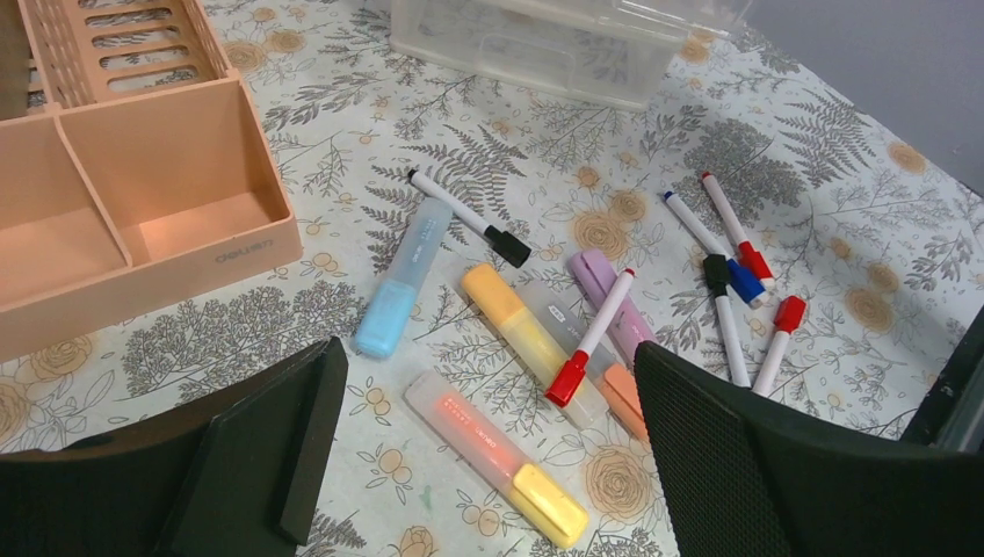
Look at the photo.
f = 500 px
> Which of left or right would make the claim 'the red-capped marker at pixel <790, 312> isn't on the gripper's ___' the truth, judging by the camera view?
left
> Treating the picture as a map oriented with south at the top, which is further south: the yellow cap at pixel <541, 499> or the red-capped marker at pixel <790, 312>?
the red-capped marker
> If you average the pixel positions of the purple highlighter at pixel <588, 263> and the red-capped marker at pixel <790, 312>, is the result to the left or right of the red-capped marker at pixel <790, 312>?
left
